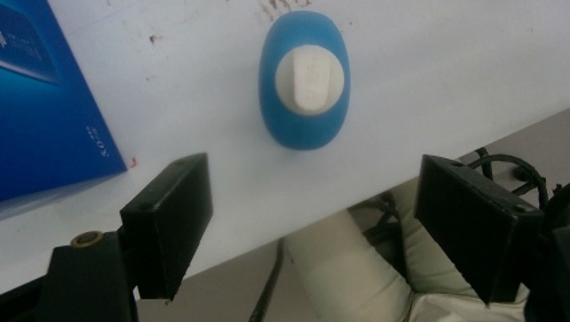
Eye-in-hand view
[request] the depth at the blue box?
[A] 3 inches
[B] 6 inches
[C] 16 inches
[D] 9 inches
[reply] [D]
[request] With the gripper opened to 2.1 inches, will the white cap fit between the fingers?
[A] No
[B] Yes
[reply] [B]
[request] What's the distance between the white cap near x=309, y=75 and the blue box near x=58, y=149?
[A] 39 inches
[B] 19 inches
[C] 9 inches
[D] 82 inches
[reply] [C]
